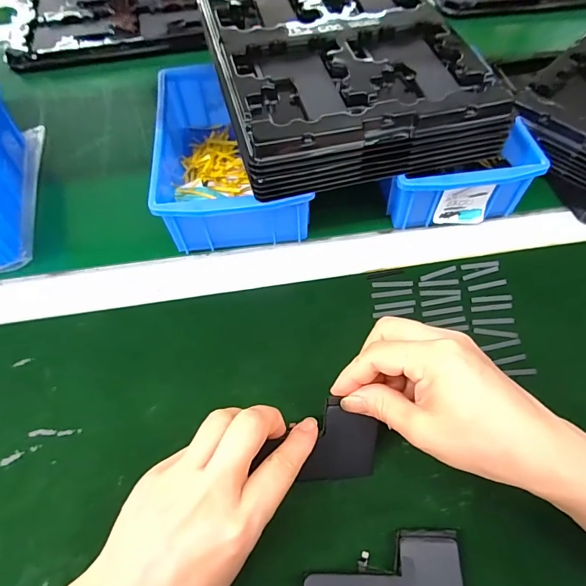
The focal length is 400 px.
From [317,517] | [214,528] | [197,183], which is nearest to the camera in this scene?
[214,528]

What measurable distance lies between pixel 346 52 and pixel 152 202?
205 millimetres

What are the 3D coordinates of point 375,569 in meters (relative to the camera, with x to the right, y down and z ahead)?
(0.051, 0.172, 0.230)

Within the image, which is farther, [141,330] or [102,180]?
[102,180]

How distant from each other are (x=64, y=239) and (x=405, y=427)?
0.42m

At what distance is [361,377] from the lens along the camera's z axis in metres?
0.24

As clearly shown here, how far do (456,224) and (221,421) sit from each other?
0.29m

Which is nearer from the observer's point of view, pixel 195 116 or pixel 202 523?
pixel 202 523

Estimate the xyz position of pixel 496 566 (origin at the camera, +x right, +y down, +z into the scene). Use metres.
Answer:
(0.129, 0.173, 0.230)

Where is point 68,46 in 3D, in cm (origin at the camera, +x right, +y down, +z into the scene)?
(-27.6, -30.2, 55.4)

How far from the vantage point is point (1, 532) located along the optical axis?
26.3 cm

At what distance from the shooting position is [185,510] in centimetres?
19.4

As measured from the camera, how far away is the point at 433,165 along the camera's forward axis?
35.6cm

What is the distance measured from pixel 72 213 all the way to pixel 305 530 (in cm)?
41.5

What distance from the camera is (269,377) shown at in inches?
12.59

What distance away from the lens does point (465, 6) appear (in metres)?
0.61

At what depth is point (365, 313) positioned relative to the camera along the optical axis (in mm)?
338

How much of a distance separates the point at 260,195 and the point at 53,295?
0.20 meters

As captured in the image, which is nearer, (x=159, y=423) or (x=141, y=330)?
(x=159, y=423)

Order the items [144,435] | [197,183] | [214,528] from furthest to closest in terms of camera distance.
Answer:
1. [197,183]
2. [144,435]
3. [214,528]

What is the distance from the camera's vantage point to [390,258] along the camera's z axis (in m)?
0.37

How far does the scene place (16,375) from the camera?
326 mm

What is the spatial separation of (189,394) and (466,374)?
0.692ft
